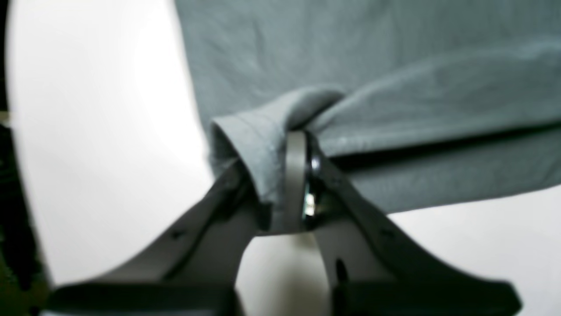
- What is the depth value of pixel x=232, y=188?
Options: 137 mm | 220 mm | 86 mm
- 86 mm
- Any idea how far pixel x=414, y=115 is from pixel x=330, y=33?
Options: 54 mm | 21 mm | 34 mm | 87 mm
- 87 mm
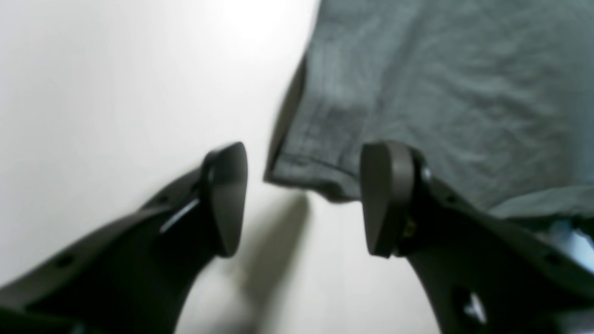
- What is the depth value of pixel x=562, y=98?
Options: 204 mm | 309 mm
- 309 mm
- Any idea how far pixel x=105, y=218 is from pixel x=273, y=83?
Options: 126 mm | 62 mm | 88 mm
- 88 mm
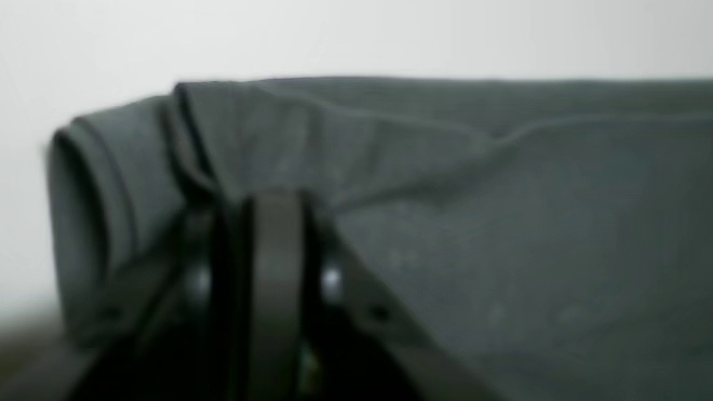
- What is the depth value of pixel x=512, y=120?
Options: 63 mm | 101 mm | 161 mm
- 161 mm
- Any idea how far pixel x=649, y=59 is from pixel x=669, y=87?
- 12 mm.
